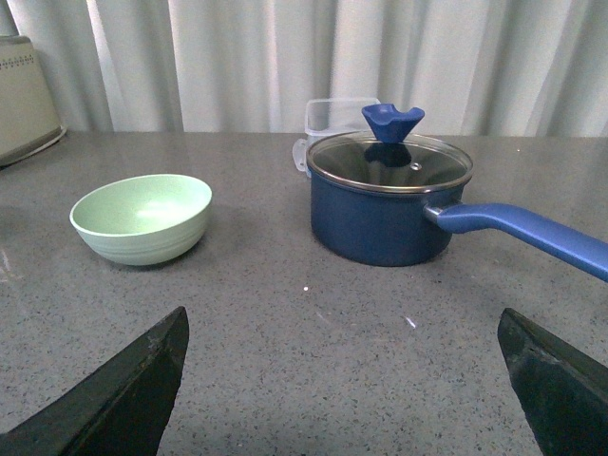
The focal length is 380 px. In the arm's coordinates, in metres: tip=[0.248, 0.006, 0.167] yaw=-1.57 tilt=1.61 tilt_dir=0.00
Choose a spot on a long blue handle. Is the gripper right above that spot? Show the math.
Long blue handle: at (585, 252)
Where the gripper would land: below the picture
Error right in the picture ≈ 0.167 m
Error up in the picture ≈ 0.125 m
Picture right, in the arm's axes = (cos(yaw), sin(yaw)) = (cos(-1.57), sin(-1.57)) = (0.001, -1.000)
Picture up, in the arm's axes = (-sin(yaw), cos(yaw)) = (1.000, 0.001)
Move = error right * picture right + error up * picture up = 0.167 * (0.001, -1.000) + 0.125 * (1.000, 0.001) = (0.125, -0.167) m
Goal = tip + move = (0.248, 0.006) + (0.125, -0.167) = (0.373, -0.161) m
Distance to move = sqrt(0.125^2 + (-0.167)^2) = 0.209 m
Lined up (within 0.02 m)? 0.209 >= 0.02, so no
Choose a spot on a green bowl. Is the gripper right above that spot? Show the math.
Green bowl: at (140, 220)
Where the gripper would land: below the picture
Error right in the picture ≈ -0.201 m
Error up in the picture ≈ 0.311 m
Picture right, in the arm's axes = (cos(yaw), sin(yaw)) = (cos(-1.57), sin(-1.57)) = (0.001, -1.000)
Picture up, in the arm's axes = (-sin(yaw), cos(yaw)) = (1.000, 0.001)
Move = error right * picture right + error up * picture up = -0.201 * (0.001, -1.000) + 0.311 * (1.000, 0.001) = (0.311, 0.201) m
Goal = tip + move = (0.248, 0.006) + (0.311, 0.201) = (0.559, 0.207) m
Distance to move = sqrt(0.311^2 + 0.201^2) = 0.370 m
Lined up (within 0.02 m)? 0.370 >= 0.02, so no
